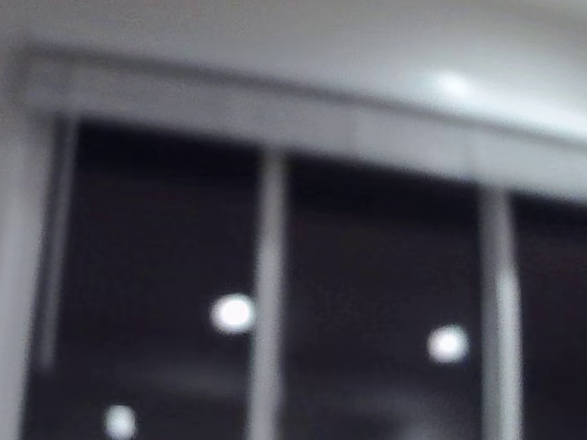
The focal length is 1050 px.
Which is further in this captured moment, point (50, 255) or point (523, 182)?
point (523, 182)

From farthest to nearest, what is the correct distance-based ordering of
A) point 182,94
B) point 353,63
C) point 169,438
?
point 353,63 > point 182,94 > point 169,438

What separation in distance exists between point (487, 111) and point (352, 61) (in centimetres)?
23.1

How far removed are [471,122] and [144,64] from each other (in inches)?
20.46

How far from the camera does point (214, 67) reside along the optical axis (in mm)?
1527

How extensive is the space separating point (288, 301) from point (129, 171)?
293 mm

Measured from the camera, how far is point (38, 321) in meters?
1.36

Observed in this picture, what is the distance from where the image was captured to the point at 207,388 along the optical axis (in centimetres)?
139.7

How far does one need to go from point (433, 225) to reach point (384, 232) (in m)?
0.09

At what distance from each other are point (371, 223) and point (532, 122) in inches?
13.07

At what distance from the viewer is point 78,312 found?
1.38m

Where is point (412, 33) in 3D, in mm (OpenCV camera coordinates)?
(203, -308, 1686)

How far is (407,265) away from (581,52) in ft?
1.85

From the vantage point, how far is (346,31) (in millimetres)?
1650

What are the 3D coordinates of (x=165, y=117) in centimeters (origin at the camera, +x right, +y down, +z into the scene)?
(-18.0, -14.7, 148.4)

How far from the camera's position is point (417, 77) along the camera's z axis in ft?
5.42

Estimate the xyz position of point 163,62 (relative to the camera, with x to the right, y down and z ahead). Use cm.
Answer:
(-18.6, -23.2, 150.7)

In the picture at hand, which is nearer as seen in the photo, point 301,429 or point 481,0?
point 301,429

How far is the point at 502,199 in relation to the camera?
5.406ft

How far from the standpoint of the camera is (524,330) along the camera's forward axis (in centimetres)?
156.9

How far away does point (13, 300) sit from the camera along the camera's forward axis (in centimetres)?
133.5

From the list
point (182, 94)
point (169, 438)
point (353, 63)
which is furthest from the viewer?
point (353, 63)

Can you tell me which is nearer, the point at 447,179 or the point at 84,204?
the point at 84,204
